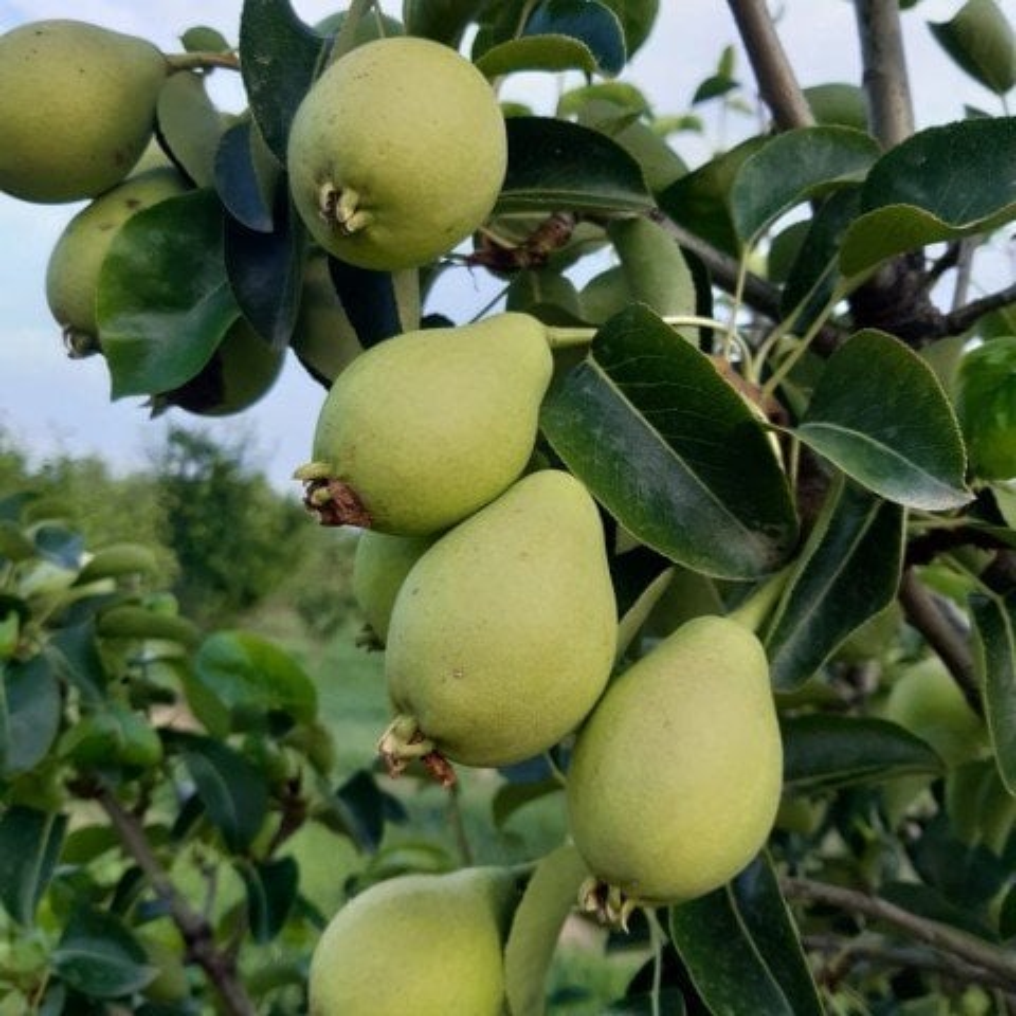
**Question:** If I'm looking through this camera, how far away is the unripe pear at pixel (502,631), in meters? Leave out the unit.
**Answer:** 0.462

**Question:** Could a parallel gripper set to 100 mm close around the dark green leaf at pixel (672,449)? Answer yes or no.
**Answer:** Yes.

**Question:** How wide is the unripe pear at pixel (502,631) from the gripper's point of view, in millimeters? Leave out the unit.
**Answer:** 48

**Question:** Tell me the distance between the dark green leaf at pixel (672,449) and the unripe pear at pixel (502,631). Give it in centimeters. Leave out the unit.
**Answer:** 8.2

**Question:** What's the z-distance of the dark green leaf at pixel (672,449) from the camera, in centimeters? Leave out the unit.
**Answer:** 52.3

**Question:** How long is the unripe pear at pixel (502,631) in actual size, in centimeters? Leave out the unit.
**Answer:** 6.9

